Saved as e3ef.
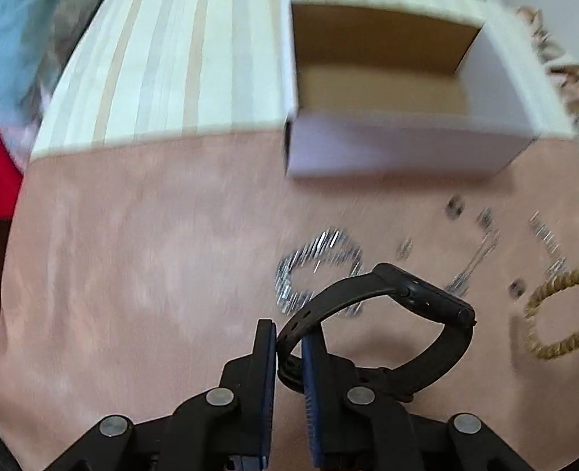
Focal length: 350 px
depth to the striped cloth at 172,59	11.0 in
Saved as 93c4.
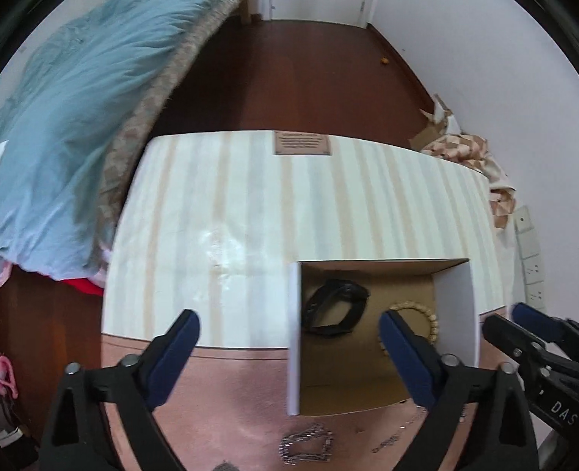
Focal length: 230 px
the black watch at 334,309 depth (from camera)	8.9 in
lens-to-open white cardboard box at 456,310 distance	7.4 in
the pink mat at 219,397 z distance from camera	7.5 in
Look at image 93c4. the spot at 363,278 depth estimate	8.9 in
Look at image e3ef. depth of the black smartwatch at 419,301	4.8 in
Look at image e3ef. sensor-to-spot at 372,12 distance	8.8 in
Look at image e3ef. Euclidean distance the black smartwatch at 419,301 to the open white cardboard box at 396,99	8.3 in
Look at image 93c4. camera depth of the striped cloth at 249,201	10.4 in
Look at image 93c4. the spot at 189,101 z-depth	36.7 in
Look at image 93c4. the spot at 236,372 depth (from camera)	7.9 in
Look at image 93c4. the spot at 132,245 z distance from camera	9.4 in
